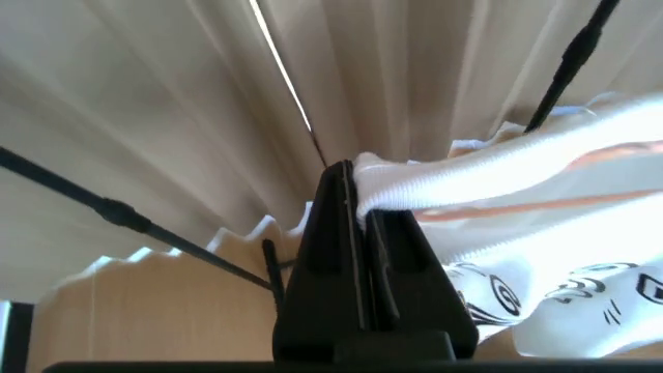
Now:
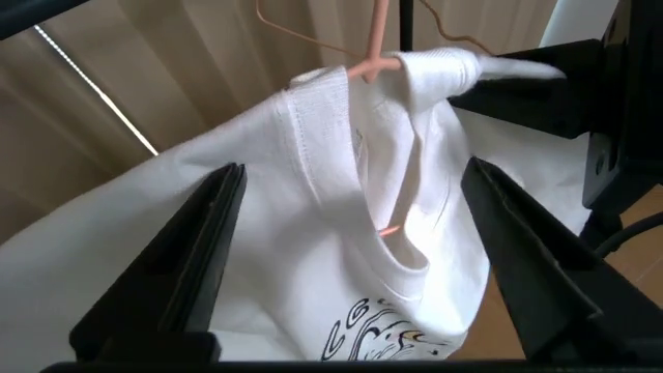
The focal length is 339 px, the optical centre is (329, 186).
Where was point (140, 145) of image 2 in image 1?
[257, 23]
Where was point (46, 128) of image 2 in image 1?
out of view
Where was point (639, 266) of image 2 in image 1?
out of view
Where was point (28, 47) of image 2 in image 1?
out of view
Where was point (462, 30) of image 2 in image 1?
out of view
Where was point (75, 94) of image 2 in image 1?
out of view
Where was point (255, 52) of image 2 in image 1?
out of view
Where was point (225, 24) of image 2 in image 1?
out of view
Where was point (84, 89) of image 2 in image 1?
out of view
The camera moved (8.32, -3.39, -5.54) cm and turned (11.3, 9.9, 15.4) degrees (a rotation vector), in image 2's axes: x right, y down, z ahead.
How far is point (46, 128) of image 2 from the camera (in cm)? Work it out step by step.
Match in image 1: out of view, so can't triangulate
Depth by eye ≈ 56.2 cm
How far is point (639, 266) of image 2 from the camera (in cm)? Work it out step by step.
Match in image 1: out of view, so can't triangulate
Depth by eye ≈ 113.7 cm
